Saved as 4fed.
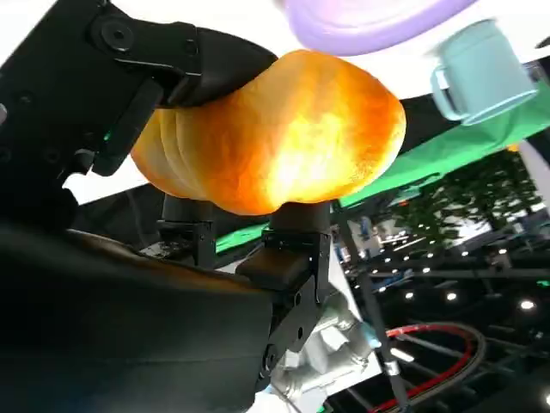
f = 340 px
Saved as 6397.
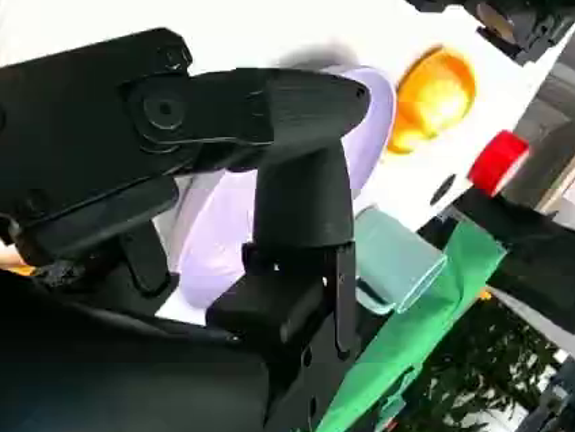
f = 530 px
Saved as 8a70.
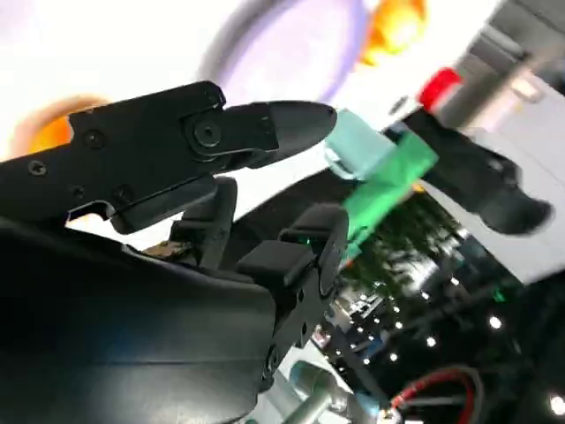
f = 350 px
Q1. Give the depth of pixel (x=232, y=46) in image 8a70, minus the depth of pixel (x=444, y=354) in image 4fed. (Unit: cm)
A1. -385 cm

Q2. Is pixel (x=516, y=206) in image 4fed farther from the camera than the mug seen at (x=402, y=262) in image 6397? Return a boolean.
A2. True

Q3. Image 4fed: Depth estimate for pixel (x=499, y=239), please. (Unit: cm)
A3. 417 cm

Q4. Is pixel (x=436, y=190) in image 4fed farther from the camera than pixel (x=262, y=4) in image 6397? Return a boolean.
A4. True

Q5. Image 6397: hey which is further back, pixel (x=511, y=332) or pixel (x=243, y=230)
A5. Pixel (x=511, y=332)

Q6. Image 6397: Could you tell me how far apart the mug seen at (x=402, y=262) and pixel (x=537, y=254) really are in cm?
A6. 115 cm

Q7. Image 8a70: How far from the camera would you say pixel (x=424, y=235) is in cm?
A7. 423 cm

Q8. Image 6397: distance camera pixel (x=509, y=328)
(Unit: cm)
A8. 403 cm

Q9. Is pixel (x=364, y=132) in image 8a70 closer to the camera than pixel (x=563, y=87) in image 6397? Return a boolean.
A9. True

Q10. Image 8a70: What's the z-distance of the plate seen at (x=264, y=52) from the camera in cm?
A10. 30 cm

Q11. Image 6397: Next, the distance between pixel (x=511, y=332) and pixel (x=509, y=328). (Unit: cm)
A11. 4 cm

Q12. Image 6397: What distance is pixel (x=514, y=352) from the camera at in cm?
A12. 404 cm

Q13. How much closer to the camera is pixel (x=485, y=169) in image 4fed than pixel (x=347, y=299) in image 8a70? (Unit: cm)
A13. 85 cm

